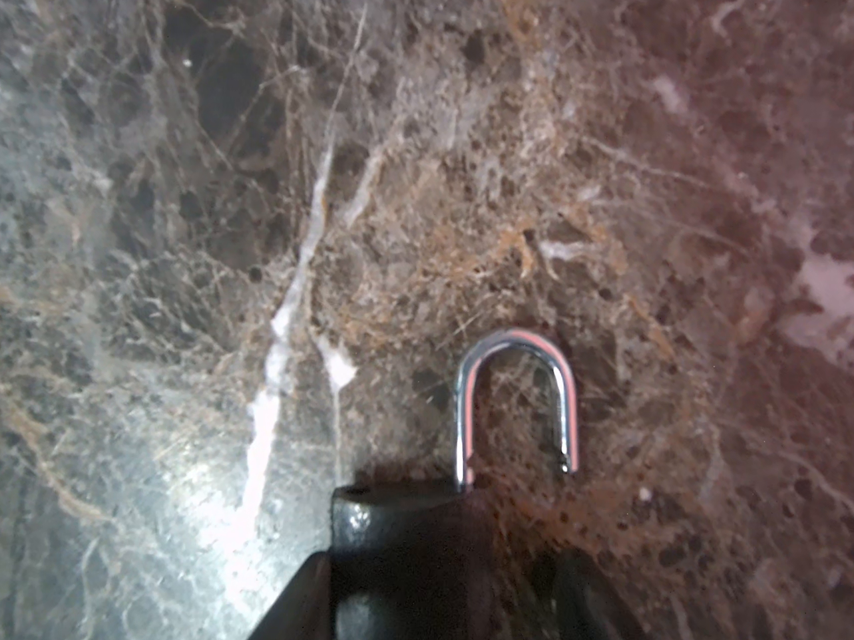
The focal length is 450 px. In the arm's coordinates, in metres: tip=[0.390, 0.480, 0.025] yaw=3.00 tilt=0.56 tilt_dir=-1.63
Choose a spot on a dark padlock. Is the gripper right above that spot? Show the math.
Dark padlock: at (415, 591)
Spot straight below the gripper: (437, 572)
Gap right in the picture ≈ -0.005 m
Gap up in the picture ≈ -0.001 m
Picture right, in the arm's axes = (cos(yaw), sin(yaw)) = (cos(3.00), sin(3.00)) = (-0.990, 0.141)
Picture up, in the arm's axes = (-sin(yaw), cos(yaw)) = (-0.141, -0.990)
Move = gap right × picture right + gap up × picture up = -0.005 × (-0.990, 0.141) + (-0.001) × (-0.141, -0.990) = (0.005, 0.000) m
Target = tip + move = (0.390, 0.480) + (0.005, 0.000) = (0.395, 0.480) m
Length of the move = √(0.005² + 0.000²) = 0.005 m
Lined up (within 0.02 m)? 0.005 < 0.02, so yes
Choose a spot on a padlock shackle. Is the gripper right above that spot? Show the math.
Padlock shackle: at (512, 338)
Spot straight below the gripper: (437, 572)
Gap right in the picture ≈ 0.016 m
Gap up in the picture ≈ 0.045 m
Picture right, in the arm's axes = (cos(yaw), sin(yaw)) = (cos(3.00), sin(3.00)) = (-0.990, 0.141)
Picture up, in the arm's axes = (-sin(yaw), cos(yaw)) = (-0.141, -0.990)
Move = gap right × picture right + gap up × picture up = 0.016 × (-0.990, 0.141) + 0.045 × (-0.141, -0.990) = (-0.022, -0.042) m
Target = tip + move = (0.390, 0.480) + (-0.022, -0.042) = (0.368, 0.438) m
Length of the move = √((-0.022)² + (-0.042)²) = 0.047 m
Lined up (within 0.02 m)? 0.047 ≥ 0.02, so no
